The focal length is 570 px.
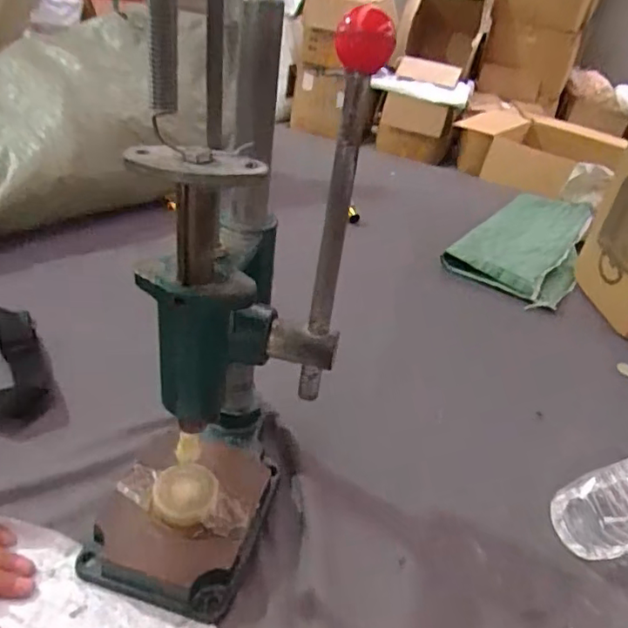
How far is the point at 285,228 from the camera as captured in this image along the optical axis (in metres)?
1.024

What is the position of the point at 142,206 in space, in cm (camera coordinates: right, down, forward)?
(-27.2, -17.1, 89.7)

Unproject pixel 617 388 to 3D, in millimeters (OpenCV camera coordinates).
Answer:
(376, 91, 713)

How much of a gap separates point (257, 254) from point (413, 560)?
0.286 metres

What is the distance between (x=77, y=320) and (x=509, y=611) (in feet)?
2.100

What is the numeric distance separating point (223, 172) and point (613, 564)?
0.465 m

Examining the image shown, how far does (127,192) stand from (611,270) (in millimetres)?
720

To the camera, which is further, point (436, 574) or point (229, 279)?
point (436, 574)

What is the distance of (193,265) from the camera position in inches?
13.29

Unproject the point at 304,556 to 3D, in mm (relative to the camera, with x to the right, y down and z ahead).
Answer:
(-8, 193, 468)

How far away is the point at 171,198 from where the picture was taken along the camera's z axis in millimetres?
906

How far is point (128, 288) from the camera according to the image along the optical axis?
2.597 feet

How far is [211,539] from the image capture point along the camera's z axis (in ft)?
1.437

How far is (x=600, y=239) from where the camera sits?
0.838 m

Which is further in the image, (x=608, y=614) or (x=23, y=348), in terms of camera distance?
(x=23, y=348)

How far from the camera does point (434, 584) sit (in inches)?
18.53

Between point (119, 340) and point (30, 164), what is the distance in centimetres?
27.9

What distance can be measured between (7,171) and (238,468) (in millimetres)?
570

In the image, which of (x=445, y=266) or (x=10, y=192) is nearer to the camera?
(x=10, y=192)

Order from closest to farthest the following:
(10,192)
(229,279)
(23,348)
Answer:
(229,279) < (23,348) < (10,192)

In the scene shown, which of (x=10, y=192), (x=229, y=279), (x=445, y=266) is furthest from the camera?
(x=445, y=266)

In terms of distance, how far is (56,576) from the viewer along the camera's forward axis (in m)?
0.432

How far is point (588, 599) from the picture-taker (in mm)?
467
